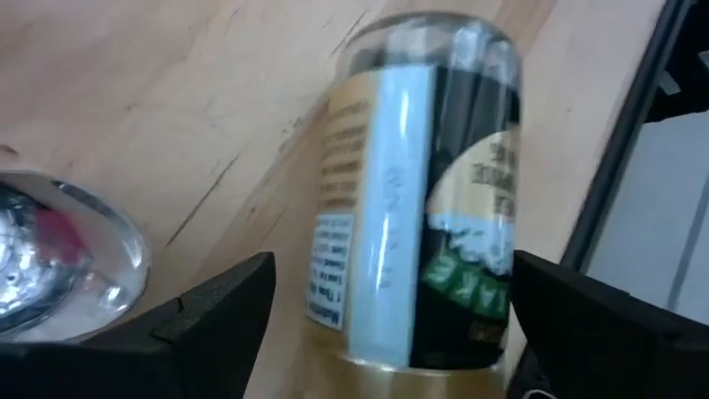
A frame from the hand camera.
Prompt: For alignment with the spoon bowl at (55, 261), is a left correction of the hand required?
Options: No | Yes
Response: Yes

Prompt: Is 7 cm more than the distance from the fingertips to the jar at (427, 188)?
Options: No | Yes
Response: Yes

